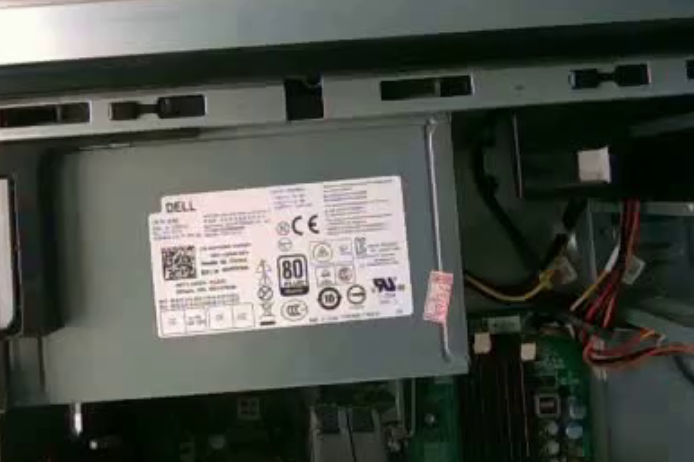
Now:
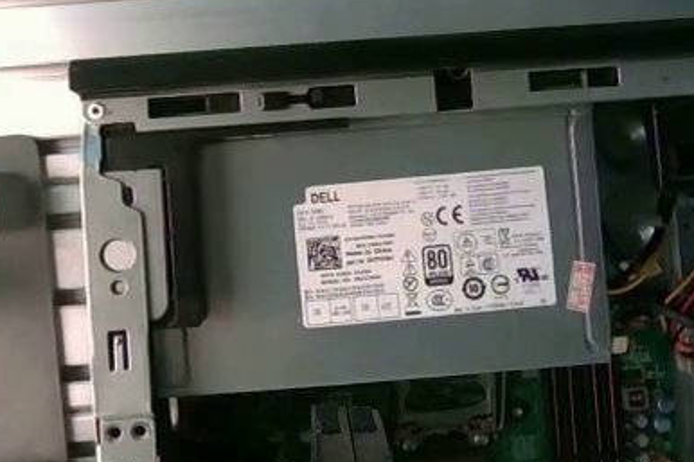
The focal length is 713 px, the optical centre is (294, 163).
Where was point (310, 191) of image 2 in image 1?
[165, 200]
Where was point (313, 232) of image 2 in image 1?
[168, 242]
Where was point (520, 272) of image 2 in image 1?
[376, 282]
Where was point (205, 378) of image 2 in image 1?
[61, 387]
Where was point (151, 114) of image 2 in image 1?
[2, 123]
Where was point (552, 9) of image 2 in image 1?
[471, 14]
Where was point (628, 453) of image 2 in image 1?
[540, 460]
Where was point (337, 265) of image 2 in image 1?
[191, 274]
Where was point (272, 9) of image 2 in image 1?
[190, 14]
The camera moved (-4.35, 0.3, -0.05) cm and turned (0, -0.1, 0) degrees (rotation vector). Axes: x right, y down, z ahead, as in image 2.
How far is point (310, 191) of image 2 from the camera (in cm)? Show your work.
Same point in image 1: (165, 200)
Lens distortion: small
Without the rotation = (165, 200) rotated by (0, 0.1, 0) degrees = (166, 200)
Disparity in x = 166 - 310 = -144 px
Pixels from centre = 166 - 294 = -128 px
Depth = (focal length * move right - pixels from centre * move ahead) / disparity = (713 * (-4.35) - (-128) * (-0.05)) / (-144) = (-3101.55 - 6.4) / (-144) = -3107.95 / (-144) = 21.6 cm
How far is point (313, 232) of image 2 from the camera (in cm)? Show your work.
Same point in image 1: (168, 242)
Lens distortion: small
Without the rotation = (168, 242) rotated by (0, 0.1, 0) degrees = (169, 242)
Disparity in x = 169 - 313 = -144 px
Pixels from centre = 169 - 294 = -125 px
Depth = (focal length * move right - pixels from centre * move ahead) / disparity = (713 * (-4.35) - (-125) * (-0.05)) / (-144) = (-3101.55 - 6.25) / (-144) = -3107.8 / (-144) = 21.6 cm
